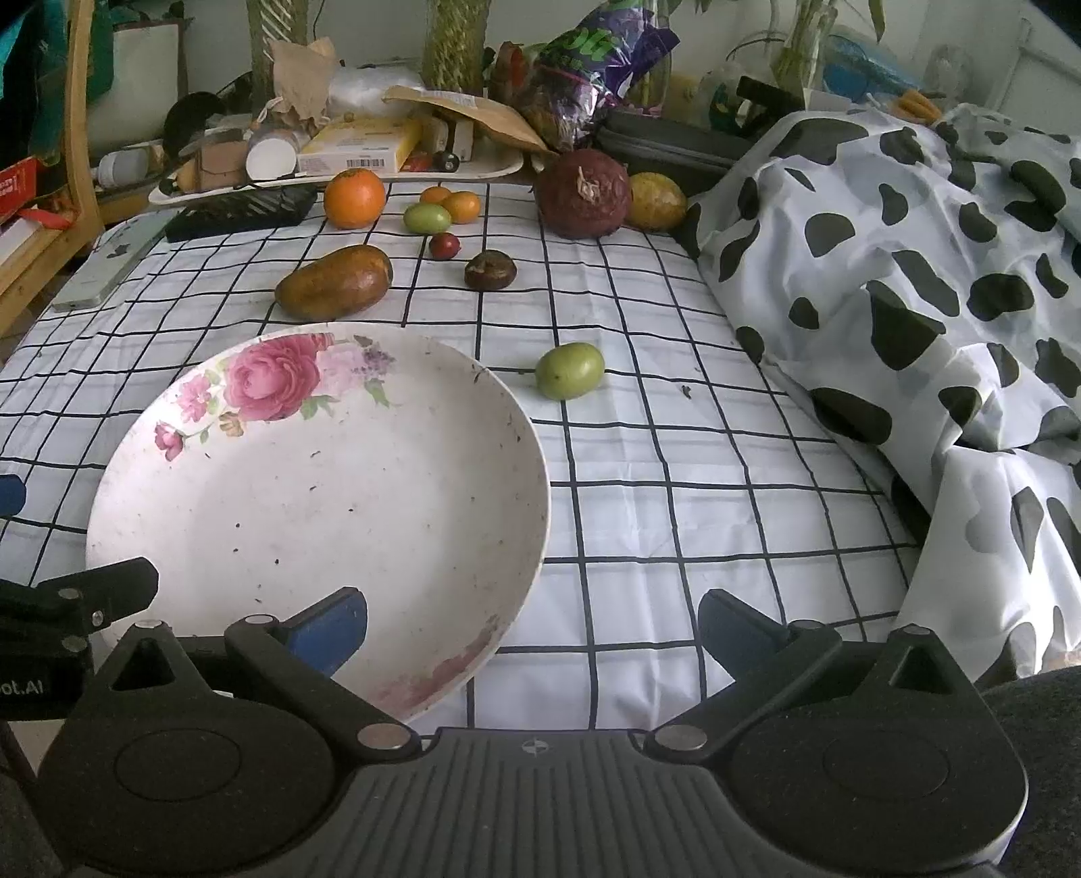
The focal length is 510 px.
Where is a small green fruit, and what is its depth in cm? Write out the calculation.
Location: (569, 370)
Opposite edges: (535, 381), (604, 362)
Apparent span = √((604 − 535)² + (381 − 362)²) = 72 px
True span ≈ 3.7 cm
Distance = focal length × true span ÷ apparent span = 510 × 3.7 ÷ 72 = 26.2 cm
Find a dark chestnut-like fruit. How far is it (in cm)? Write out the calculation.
Location: (490, 270)
Opposite edges: (464, 272), (517, 269)
Apparent span = √((517 − 464)² + (272 − 269)²) = 53 px
True span ≈ 3.5 cm
Distance = focal length × true span ÷ apparent span = 510 × 3.5 ÷ 53 = 33.7 cm
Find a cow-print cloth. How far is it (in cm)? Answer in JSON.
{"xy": [913, 283], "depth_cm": 27.9}
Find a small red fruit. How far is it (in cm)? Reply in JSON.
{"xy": [444, 245], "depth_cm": 33.3}
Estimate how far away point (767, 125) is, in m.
0.465
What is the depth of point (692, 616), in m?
0.200
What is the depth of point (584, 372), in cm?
25.4
